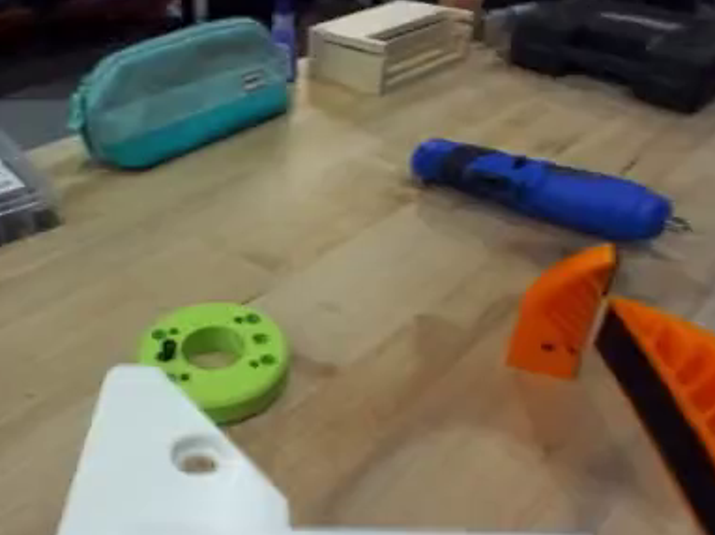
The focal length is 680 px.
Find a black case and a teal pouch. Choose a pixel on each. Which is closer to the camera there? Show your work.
Black case: pixel (671, 53), depth ≈ 73.0 cm
Teal pouch: pixel (193, 85), depth ≈ 65.0 cm
Compare the depths: 65.0 < 73.0
Closer to the camera: teal pouch
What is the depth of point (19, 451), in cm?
36.5
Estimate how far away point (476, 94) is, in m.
0.78
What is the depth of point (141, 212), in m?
0.57
